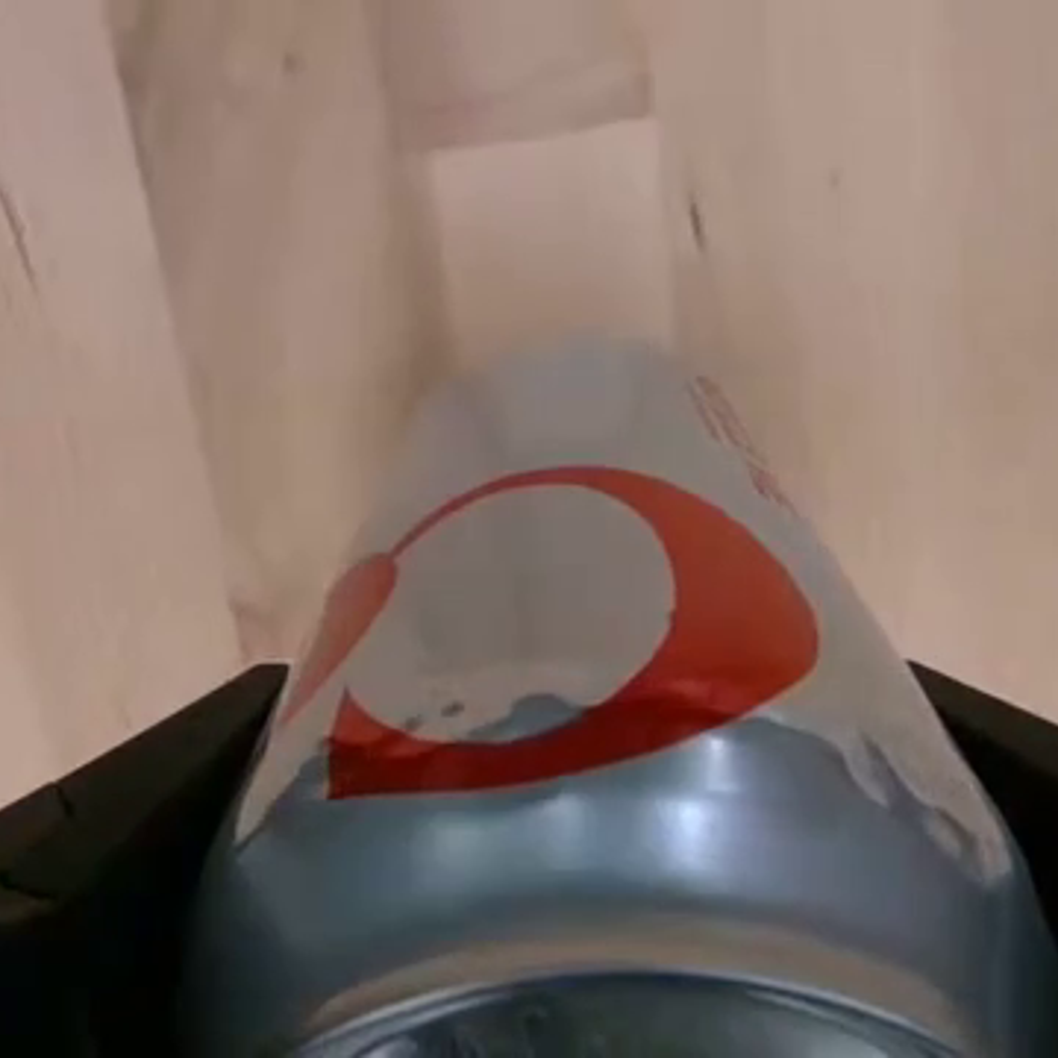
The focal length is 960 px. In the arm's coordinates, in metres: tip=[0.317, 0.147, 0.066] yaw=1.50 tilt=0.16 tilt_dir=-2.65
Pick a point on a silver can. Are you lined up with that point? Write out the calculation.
Silver can: at (618, 836)
Where the gripper would land: (592, 544)
Error right in the picture ≈ 0.001 m
Error up in the picture ≈ 0.014 m (measured in the arm's xy plane; from this camera angle, the point appears below the landing spot)
Picture right, in the arm's axes = (cos(yaw), sin(yaw)) = (cos(1.50), sin(1.50)) = (0.071, 0.997)
Picture up, in the arm's axes = (-sin(yaw), cos(yaw)) = (-0.997, 0.071)
Move = error right * picture right + error up * picture up = 0.001 * (0.071, 0.997) + 0.014 * (-0.997, 0.071) = (-0.014, 0.002) m
New position = tip + move = (0.317, 0.147) + (-0.014, 0.002) = (0.303, 0.149) m
Length of the move = sqrt((-0.014)^2 + 0.002^2) = 0.014 m
Lined up (within 0.02 m)? 0.014 < 0.02, so yes
